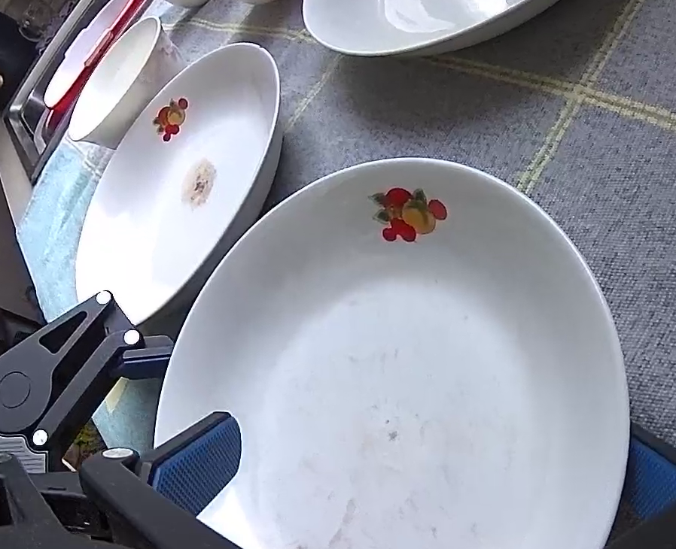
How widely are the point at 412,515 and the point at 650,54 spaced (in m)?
0.185

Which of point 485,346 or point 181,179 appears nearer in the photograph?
point 485,346

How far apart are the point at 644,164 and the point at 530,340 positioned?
73mm

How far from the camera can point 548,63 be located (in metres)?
0.205

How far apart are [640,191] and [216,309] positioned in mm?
167

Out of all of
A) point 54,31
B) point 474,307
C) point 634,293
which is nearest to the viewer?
point 634,293

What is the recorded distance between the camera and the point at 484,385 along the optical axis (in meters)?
0.165

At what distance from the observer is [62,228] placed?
1.541 ft

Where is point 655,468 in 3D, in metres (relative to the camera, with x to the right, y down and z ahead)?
(0.061, 0.039, 0.093)

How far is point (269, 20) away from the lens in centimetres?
37.0

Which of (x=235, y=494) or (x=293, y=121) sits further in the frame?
(x=293, y=121)

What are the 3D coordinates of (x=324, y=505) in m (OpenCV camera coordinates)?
(-0.007, 0.081, 0.186)

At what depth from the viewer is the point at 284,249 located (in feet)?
0.723

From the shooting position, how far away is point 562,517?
0.382 ft

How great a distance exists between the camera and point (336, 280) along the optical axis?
0.216m

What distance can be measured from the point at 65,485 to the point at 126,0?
796 millimetres

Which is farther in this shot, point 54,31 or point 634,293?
point 54,31

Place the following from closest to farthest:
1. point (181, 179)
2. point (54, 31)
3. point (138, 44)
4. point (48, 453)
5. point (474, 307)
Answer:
point (474, 307) → point (48, 453) → point (181, 179) → point (138, 44) → point (54, 31)

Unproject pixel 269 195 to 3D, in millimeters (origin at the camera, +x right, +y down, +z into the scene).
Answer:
(-35, -39, 280)

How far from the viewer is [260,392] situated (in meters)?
0.224

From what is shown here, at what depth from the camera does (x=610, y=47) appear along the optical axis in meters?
0.189

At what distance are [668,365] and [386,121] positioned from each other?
6.44 inches

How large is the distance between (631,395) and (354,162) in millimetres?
159
